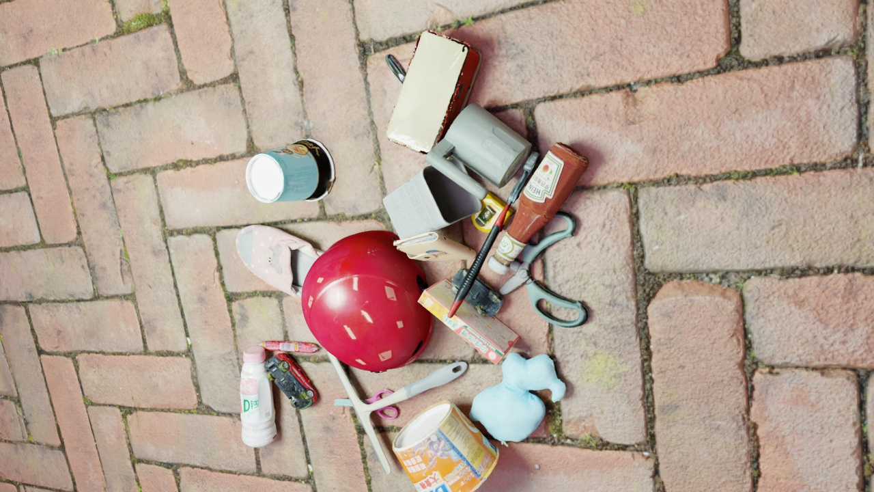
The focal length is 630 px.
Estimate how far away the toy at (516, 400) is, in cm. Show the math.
Endpoints: (551, 357), (487, 432)
True span ≈ 15.5 cm
Span in pixels = √((551 − 487)² + (432 − 357)²) = 99 px
Distance = focal length × true span ÷ span in pixels = 630 × 15.5 ÷ 99 = 98.6 cm
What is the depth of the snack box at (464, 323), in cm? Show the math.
Endpoints: (426, 288), (508, 352)
True span ≈ 16.2 cm
Span in pixels = √((508 − 426)² + (352 − 288)²) = 104 px
Distance = focal length × true span ÷ span in pixels = 630 × 16.2 ÷ 104 = 98.1 cm
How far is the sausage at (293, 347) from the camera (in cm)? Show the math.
Endpoints: (258, 344), (320, 348)
True span ≈ 11.9 cm
Span in pixels = √((320 − 258)² + (348 − 344)²) = 62 px
Distance = focal length × true span ÷ span in pixels = 630 × 11.9 ÷ 62 = 120.9 cm
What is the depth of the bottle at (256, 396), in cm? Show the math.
Endpoints: (254, 345), (260, 447)
True span ≈ 19.9 cm
Span in pixels = √((260 − 254)² + (447 − 345)²) = 102 px
Distance = focal length × true span ÷ span in pixels = 630 × 19.9 ÷ 102 = 122.9 cm
